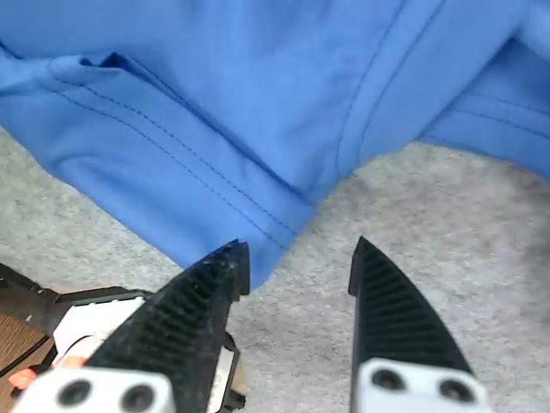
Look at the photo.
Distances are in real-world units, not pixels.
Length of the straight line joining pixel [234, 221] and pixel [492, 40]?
Straight line: 9.6 cm.
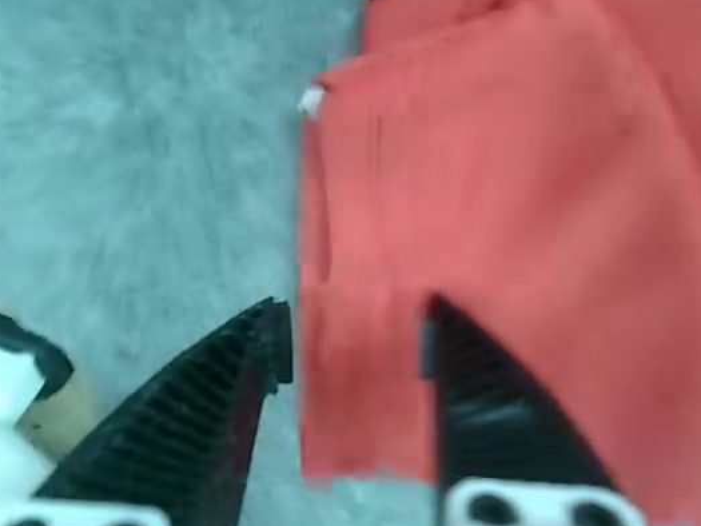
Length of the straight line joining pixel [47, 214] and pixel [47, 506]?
Straight line: 7.5 cm.
